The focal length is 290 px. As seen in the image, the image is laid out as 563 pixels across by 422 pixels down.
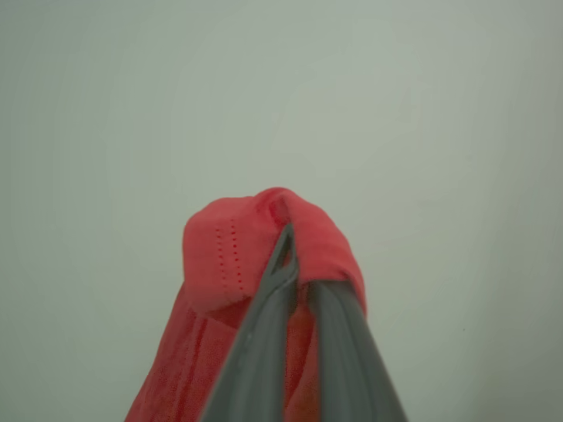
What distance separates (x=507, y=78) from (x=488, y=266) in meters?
0.40

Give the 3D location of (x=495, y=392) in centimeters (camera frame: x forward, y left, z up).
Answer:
(71.2, -59.6, -50.5)

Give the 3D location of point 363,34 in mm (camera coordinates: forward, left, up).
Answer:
(511, -149, 318)

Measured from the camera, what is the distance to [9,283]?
43.6cm

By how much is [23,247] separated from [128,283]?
0.16 meters

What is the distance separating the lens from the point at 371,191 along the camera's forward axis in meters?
0.54

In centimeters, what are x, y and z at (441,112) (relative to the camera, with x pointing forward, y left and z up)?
(54.4, -31.5, 19.3)

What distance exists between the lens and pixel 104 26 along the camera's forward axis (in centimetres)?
44.8

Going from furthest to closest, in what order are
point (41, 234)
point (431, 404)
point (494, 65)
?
point (431, 404) > point (494, 65) > point (41, 234)

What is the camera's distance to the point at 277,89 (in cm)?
49.1

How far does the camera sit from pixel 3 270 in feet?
1.42

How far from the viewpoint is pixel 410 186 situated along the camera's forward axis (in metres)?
0.55

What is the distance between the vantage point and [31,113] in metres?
0.44

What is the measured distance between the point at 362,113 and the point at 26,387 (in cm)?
72.6

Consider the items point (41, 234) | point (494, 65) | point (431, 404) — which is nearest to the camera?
point (41, 234)

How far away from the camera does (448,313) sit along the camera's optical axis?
25.18 inches

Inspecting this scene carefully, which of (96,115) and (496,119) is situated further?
(496,119)

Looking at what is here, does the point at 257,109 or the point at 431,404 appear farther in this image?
the point at 431,404

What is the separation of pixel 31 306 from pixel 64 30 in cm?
42.4

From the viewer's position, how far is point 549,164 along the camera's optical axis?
58.8cm

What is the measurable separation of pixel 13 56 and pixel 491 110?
835 mm

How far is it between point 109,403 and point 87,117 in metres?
0.47

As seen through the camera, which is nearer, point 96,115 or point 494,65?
point 96,115
